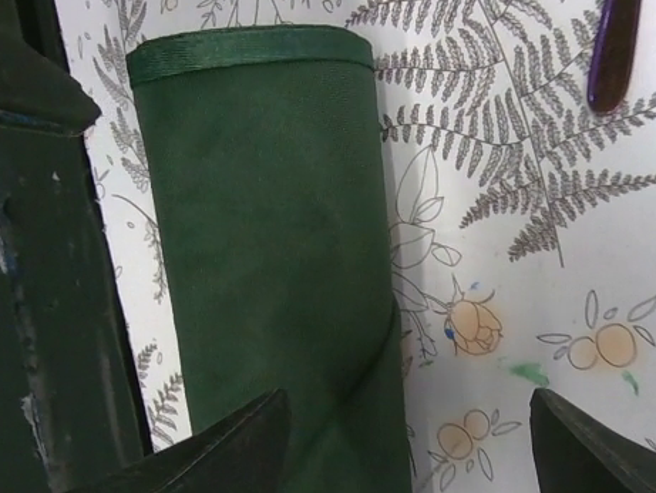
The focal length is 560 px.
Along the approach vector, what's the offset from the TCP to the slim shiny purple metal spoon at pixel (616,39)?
~3.3 inches
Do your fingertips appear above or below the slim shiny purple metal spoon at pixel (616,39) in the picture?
below
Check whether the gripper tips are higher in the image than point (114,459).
yes
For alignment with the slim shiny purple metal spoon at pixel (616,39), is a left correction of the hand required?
no
